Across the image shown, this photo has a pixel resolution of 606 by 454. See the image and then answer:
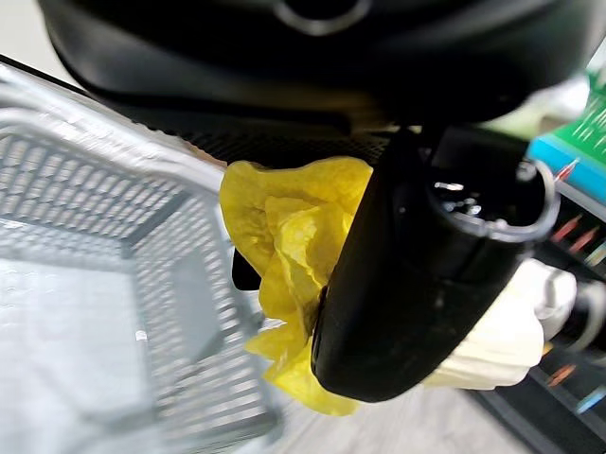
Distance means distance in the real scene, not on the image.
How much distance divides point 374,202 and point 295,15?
0.04 meters

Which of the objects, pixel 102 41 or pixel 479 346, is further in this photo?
pixel 479 346

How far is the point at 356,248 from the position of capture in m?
0.07

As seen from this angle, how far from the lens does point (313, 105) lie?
54 millimetres

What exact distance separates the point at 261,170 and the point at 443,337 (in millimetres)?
69

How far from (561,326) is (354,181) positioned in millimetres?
278

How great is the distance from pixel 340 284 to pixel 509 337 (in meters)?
0.14

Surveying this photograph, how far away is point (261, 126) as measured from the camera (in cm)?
6.6

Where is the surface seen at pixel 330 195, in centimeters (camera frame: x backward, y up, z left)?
(-9.1, 1.4, -0.4)

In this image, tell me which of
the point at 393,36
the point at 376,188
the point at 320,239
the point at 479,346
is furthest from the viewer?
the point at 479,346

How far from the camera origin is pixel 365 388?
7.9 centimetres

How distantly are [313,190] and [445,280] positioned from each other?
0.05m

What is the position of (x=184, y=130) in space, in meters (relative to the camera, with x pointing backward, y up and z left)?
(-0.067, 0.025, 0.031)

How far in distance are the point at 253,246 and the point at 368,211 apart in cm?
5.6

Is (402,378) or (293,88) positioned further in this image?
(402,378)

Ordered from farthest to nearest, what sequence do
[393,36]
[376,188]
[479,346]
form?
[479,346] > [376,188] > [393,36]

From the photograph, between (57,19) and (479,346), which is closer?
(57,19)

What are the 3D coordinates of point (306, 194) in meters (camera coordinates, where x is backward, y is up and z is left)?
(-0.091, 0.014, 0.004)

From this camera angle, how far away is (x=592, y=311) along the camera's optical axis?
0.25 metres

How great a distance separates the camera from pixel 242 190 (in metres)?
0.10

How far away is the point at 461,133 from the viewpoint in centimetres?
5.3

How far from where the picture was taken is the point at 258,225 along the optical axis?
4.10 inches

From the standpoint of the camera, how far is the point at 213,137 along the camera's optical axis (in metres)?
0.07
